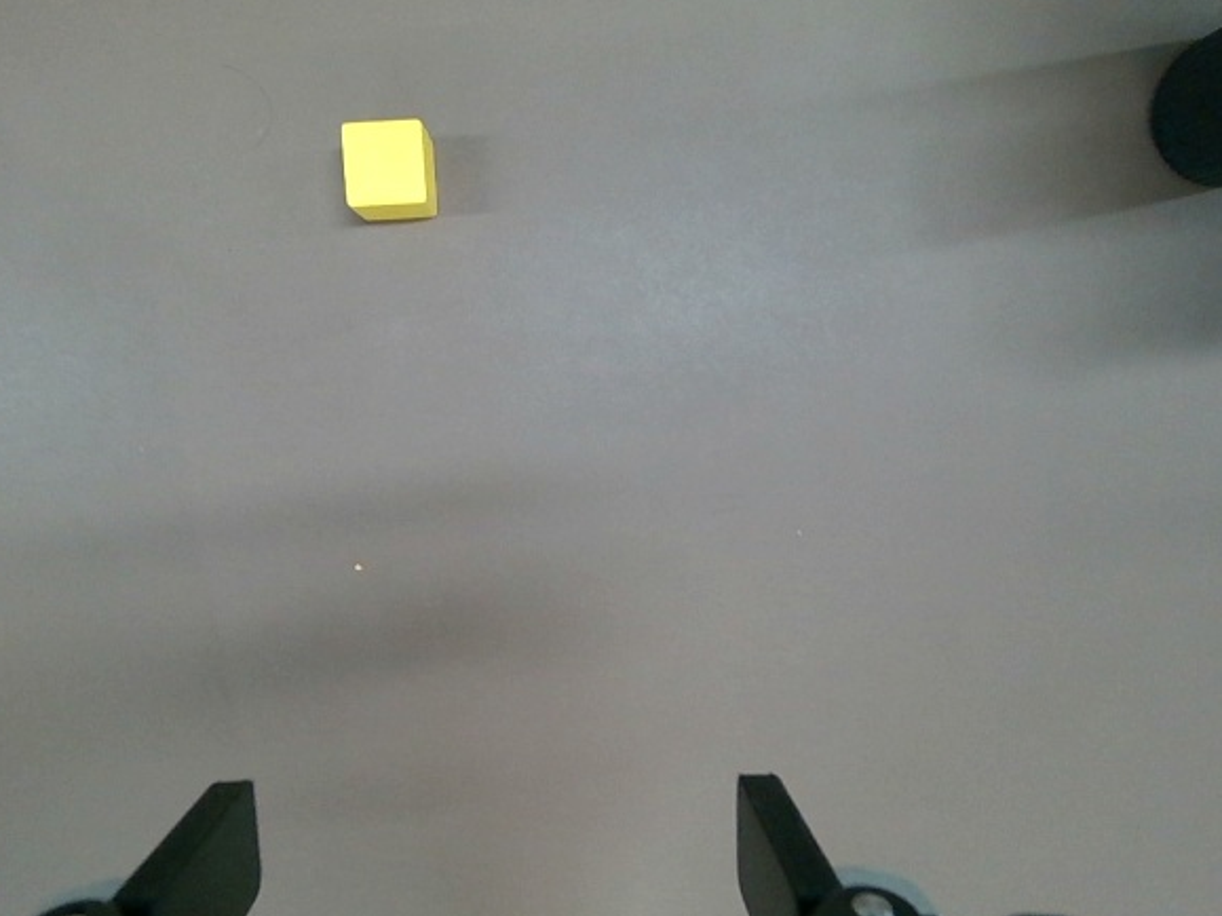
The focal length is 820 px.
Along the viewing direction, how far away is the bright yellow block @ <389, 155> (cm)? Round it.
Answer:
about 48cm
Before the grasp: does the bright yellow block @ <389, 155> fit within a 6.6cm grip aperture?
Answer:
yes
